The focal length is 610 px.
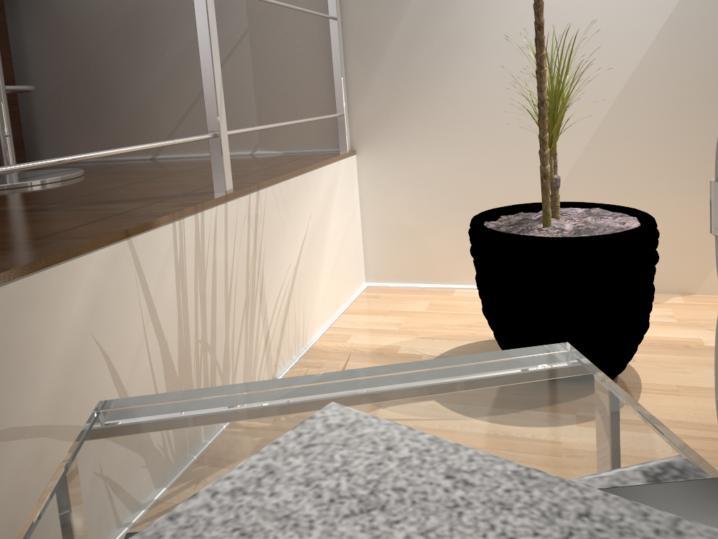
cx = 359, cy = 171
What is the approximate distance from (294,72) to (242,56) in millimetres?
195

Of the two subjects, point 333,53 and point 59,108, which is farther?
point 59,108

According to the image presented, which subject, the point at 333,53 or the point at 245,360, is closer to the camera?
the point at 245,360

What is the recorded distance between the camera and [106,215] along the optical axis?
3.52ft

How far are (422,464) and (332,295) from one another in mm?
1550

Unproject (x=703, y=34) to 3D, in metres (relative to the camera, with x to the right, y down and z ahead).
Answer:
(0.91, -0.36, 1.63)

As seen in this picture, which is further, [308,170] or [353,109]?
[353,109]

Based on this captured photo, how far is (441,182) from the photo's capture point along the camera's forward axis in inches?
75.0

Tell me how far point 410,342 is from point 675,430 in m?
0.63

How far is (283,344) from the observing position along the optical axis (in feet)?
4.71

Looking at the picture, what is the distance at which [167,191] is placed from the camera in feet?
4.32

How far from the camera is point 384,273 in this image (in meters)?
2.01

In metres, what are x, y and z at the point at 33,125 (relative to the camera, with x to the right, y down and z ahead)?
(-1.26, -0.17, 2.37)

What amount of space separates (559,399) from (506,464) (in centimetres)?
26

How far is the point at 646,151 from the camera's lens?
1.71 metres

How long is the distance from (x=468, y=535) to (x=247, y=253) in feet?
3.74

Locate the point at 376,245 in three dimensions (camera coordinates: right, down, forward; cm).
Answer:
(6, 24, 200)

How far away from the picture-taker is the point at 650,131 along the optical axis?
5.58 ft

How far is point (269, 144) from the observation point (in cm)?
207

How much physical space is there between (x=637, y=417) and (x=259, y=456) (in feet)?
0.97

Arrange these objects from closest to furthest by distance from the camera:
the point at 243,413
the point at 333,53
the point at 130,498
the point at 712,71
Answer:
1. the point at 130,498
2. the point at 243,413
3. the point at 712,71
4. the point at 333,53

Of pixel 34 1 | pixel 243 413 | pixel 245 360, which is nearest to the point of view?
pixel 243 413

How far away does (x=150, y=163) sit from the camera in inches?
80.1
